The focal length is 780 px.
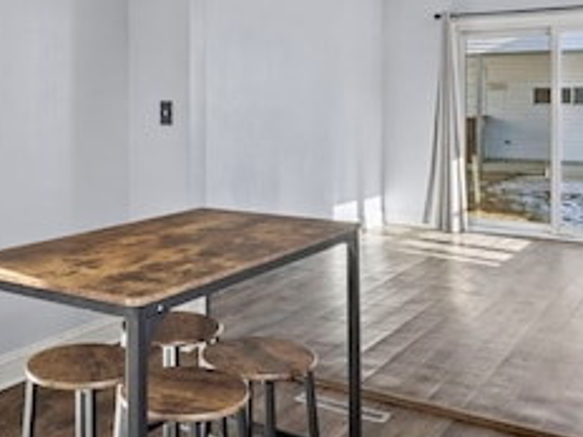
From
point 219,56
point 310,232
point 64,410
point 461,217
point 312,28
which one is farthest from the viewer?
point 461,217

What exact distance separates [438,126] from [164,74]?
4.60m

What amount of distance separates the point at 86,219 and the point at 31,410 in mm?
1979

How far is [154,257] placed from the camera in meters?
2.10

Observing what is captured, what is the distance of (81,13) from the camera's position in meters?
3.89

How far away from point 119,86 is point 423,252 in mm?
3711

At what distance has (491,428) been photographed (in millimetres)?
3527

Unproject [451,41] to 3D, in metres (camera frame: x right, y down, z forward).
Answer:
(1.54, -1.78, 8.01)

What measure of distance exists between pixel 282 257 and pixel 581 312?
11.8 ft

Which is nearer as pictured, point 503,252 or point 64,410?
point 64,410

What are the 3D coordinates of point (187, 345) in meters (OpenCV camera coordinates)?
(-0.34, 0.39, 2.50)

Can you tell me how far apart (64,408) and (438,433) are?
1.59 meters

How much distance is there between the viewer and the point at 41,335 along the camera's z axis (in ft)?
12.7

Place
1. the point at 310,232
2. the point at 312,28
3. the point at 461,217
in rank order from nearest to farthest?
the point at 310,232, the point at 312,28, the point at 461,217

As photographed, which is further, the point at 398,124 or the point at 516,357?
the point at 398,124

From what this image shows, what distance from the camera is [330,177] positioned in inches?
295

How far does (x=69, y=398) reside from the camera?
11.7 ft

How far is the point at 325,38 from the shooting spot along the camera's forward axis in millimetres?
7228

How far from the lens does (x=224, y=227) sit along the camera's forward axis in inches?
103

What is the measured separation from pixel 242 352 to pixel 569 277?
14.8 feet

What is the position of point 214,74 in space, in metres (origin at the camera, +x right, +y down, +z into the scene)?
(-0.57, -1.06, 5.66)

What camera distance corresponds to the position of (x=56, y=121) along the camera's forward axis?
3812 millimetres

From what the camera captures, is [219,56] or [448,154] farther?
[448,154]
